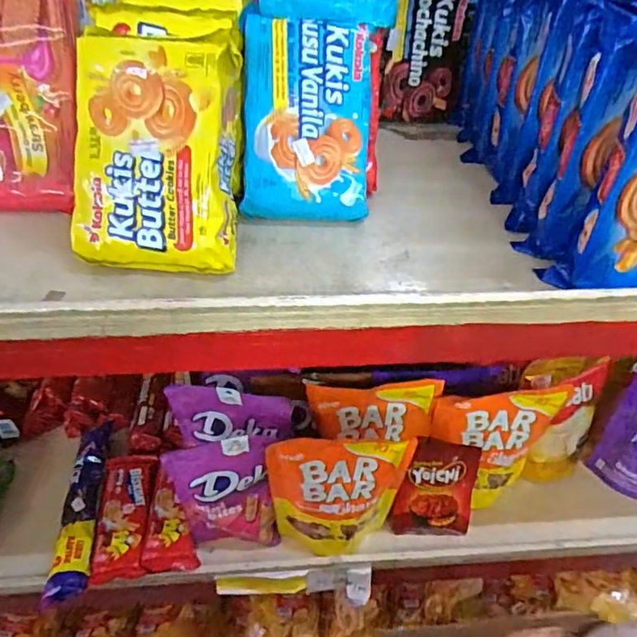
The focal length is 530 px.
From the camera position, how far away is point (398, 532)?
2.222 ft

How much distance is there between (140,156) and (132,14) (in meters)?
0.129

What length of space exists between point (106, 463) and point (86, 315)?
0.403 meters

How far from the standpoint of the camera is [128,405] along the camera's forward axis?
77.1cm

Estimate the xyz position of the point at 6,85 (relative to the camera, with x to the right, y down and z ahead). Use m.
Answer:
(-0.255, -0.190, 0.432)

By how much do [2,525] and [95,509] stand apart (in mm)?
126

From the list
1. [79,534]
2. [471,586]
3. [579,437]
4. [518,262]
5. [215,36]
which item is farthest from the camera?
[471,586]

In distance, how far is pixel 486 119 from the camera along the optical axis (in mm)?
554

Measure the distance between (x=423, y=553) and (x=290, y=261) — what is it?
43.6 centimetres

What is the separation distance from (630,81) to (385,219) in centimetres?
20.1

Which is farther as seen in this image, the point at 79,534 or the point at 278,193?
the point at 79,534

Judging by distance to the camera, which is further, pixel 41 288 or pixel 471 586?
pixel 471 586

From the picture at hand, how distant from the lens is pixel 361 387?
0.631 m

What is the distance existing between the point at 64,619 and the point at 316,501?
0.526 metres

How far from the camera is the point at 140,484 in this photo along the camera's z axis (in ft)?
2.232

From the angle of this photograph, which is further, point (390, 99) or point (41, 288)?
point (390, 99)

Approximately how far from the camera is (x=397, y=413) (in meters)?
0.615

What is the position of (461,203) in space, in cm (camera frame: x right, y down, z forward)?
(13.5, -10.8, 50.2)

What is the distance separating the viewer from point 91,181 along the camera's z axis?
0.384 meters

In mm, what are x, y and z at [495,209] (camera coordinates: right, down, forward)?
(165, -101, 493)

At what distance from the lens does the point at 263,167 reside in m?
0.440

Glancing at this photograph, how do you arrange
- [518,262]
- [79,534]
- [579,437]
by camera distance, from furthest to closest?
1. [579,437]
2. [79,534]
3. [518,262]

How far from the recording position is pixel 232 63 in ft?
1.288
